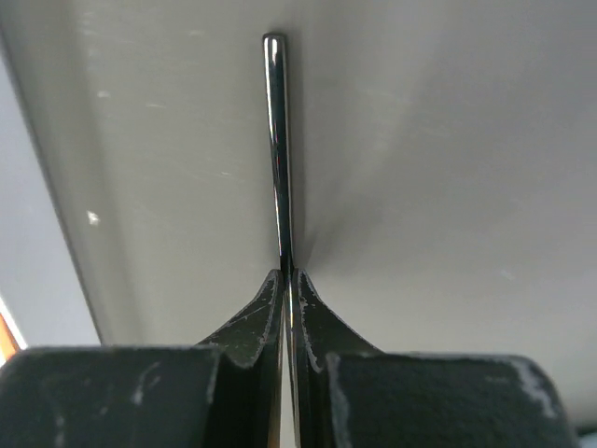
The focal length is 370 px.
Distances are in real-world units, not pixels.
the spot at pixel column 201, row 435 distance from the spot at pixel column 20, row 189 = 14 cm
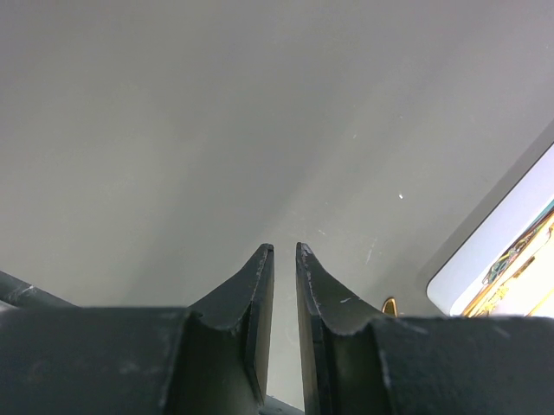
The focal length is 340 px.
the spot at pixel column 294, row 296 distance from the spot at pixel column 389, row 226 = 10 cm
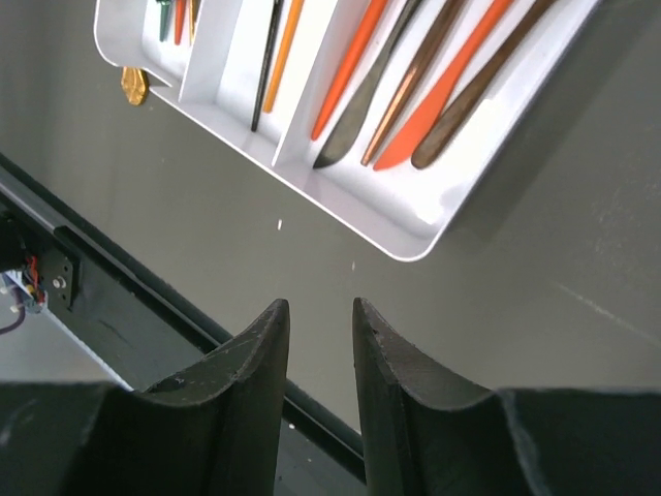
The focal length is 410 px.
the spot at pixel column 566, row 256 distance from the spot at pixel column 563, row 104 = 8 cm
